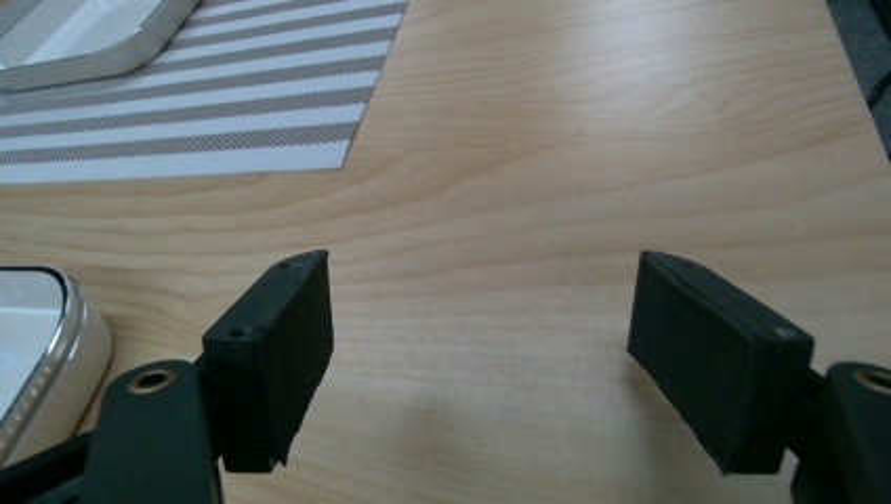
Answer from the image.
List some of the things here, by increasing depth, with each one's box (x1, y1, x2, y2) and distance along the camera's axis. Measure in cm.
1. white container: [0, 267, 111, 468], 13.7 cm
2. striped placemat: [0, 0, 408, 185], 23.5 cm
3. white tray: [0, 0, 200, 90], 34.3 cm

